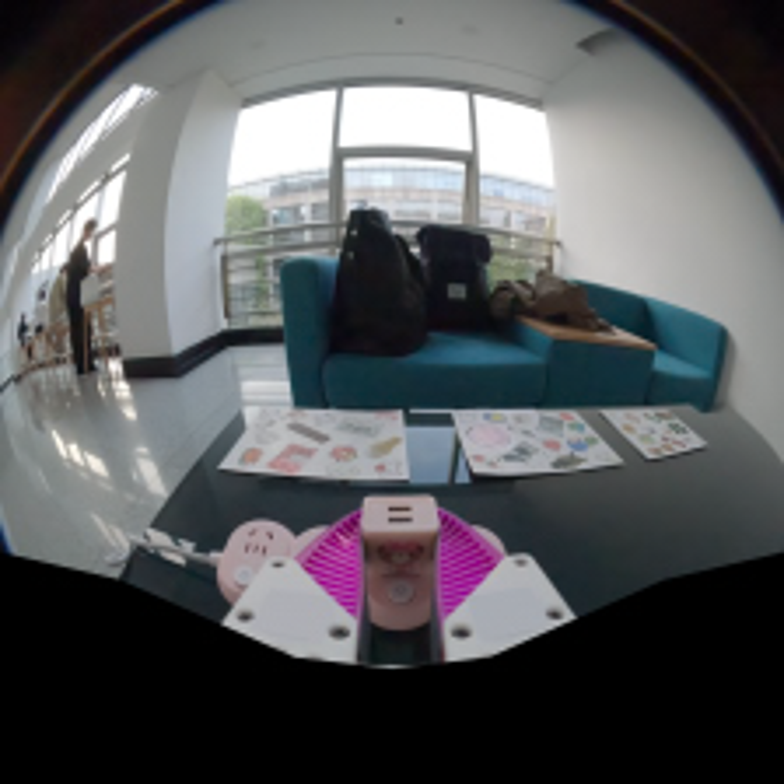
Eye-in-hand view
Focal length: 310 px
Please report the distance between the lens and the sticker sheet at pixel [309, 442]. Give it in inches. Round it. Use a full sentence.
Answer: The sticker sheet at pixel [309, 442] is at a depth of 14 inches.
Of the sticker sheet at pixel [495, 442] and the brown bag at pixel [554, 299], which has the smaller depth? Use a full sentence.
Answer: Of the sticker sheet at pixel [495, 442] and the brown bag at pixel [554, 299], nearest the camera position is the sticker sheet.
